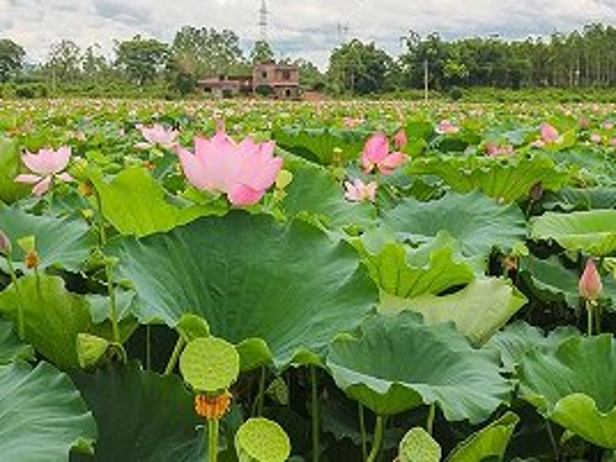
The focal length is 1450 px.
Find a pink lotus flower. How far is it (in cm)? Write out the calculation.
Position in the image: (231, 166)
Endpoints: (180, 159), (276, 173)
Size in pixels = sqrt((276 - 180)**2 + (173 - 159)**2) = 97 px
Real size ~ 21.5 cm
Depth = focal length * real size / size in pixels = 1450 * 21.5 / 97 = 321.4 cm
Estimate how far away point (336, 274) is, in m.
3.003
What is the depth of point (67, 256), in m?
3.594
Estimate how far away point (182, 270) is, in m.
3.014
